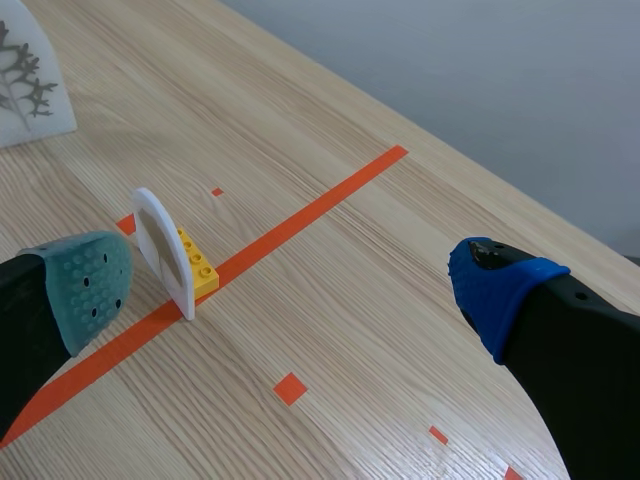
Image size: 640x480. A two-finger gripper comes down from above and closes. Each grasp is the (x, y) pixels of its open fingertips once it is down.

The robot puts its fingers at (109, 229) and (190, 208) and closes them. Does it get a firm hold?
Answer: Yes

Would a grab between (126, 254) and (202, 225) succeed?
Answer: Yes

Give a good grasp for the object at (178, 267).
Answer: [[133, 250], [188, 218]]

